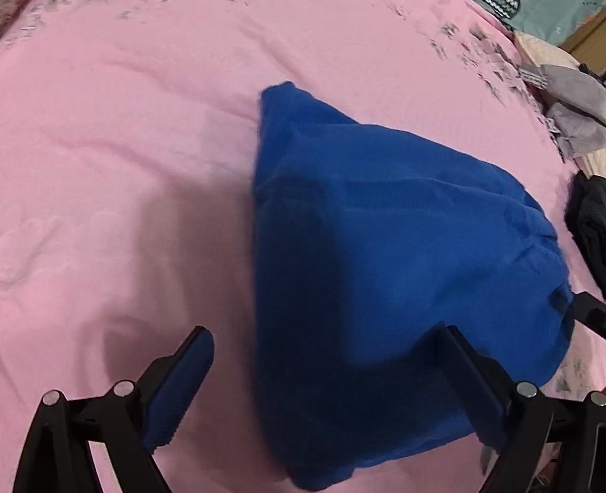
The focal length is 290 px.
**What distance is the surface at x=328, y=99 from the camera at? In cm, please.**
Approximately 20.9 cm

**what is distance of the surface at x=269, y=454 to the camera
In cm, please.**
Approximately 11.8 cm

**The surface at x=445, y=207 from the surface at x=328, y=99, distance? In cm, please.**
Approximately 13.3 cm

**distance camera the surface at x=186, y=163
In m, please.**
Approximately 0.161 m

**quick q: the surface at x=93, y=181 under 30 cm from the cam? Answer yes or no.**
Yes

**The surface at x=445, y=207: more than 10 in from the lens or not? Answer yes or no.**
No

